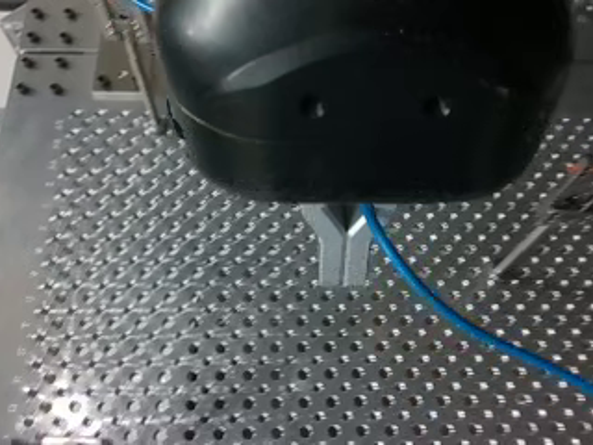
Taking depth into account, what's the distance between pixel x=430, y=381 and pixel x=84, y=416?
A: 0.116 m
B: 1.112 m
C: 0.523 m
D: 0.246 m
D: 0.246 m
What depth does the camera see pixel x=154, y=154 at?
A: 0.484 m
B: 0.271 m
A: 0.484 m
Compute the depth of pixel x=84, y=178 in camera coordinates.
A: 0.107 m
B: 0.471 m
C: 0.051 m
D: 0.224 m
B: 0.471 m
Estimate the distance that separates pixel x=580, y=401 and pixel x=154, y=154.
A: 0.237 m
B: 0.387 m
C: 0.146 m
B: 0.387 m
the depth at pixel x=234, y=414?
A: 0.794 m
B: 0.194 m
C: 0.393 m
D: 0.096 m
C: 0.393 m
